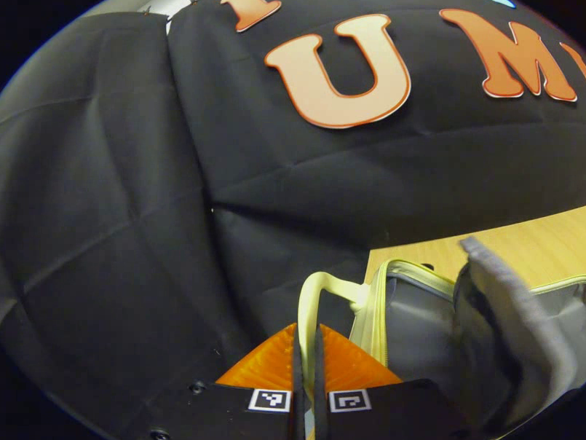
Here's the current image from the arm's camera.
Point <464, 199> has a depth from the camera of 44.5 centimeters.
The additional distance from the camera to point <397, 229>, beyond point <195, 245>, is 7.2 centimeters.
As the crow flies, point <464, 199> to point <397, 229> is 19.7 centimeters.
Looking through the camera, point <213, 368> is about 39.8 centimeters away.
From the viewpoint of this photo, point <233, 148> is 55.6 centimeters away.
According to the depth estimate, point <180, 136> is 50.7 centimeters from the camera.
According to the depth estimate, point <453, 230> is 49.5 centimeters from the camera.
